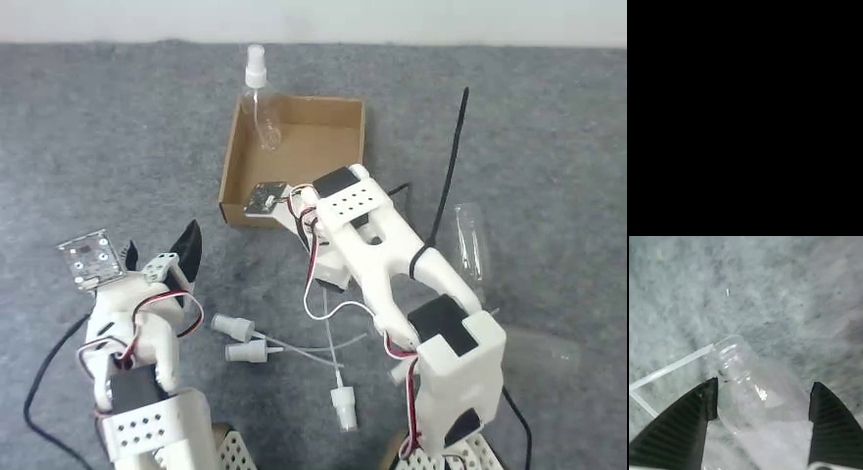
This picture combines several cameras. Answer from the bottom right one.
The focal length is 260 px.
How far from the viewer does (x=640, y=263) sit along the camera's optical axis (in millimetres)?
121

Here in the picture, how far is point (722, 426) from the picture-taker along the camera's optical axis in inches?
6.74

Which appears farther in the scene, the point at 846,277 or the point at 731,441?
the point at 731,441

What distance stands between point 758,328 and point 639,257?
0.211 feet

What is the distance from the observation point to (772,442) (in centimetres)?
16.4

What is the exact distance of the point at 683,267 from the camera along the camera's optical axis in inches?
4.72

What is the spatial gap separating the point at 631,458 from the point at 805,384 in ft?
0.316

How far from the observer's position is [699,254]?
11.6 centimetres

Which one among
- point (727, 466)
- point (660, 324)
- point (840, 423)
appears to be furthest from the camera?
point (727, 466)

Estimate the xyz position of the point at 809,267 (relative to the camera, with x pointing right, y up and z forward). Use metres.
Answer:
(0.028, 0.038, 0.115)

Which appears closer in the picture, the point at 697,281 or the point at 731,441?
the point at 697,281

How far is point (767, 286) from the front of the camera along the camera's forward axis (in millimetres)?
121

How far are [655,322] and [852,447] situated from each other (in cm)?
10.6

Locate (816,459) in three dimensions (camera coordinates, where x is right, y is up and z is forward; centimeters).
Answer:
(2.2, -3.4, 8.4)

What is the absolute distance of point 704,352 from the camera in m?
0.143

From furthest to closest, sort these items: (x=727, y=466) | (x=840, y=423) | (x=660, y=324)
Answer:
1. (x=727, y=466)
2. (x=660, y=324)
3. (x=840, y=423)

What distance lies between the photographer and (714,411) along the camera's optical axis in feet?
0.409

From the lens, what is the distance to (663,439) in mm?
93

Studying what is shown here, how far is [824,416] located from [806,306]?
0.051 m

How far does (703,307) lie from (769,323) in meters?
0.034

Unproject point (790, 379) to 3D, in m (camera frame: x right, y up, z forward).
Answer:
(0.025, -0.015, 0.147)

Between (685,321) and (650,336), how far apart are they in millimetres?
22

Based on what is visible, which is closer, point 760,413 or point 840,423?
point 840,423
